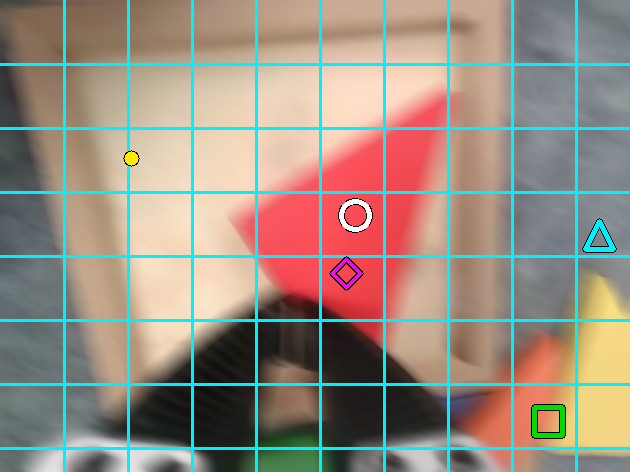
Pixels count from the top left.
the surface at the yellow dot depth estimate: 5.0 inches
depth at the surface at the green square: 6.7 inches
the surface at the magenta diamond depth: 5.6 inches
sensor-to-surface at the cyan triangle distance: 6.3 inches
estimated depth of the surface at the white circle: 5.5 inches
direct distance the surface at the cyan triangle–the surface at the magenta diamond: 3.7 inches
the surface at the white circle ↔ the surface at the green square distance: 4.4 inches
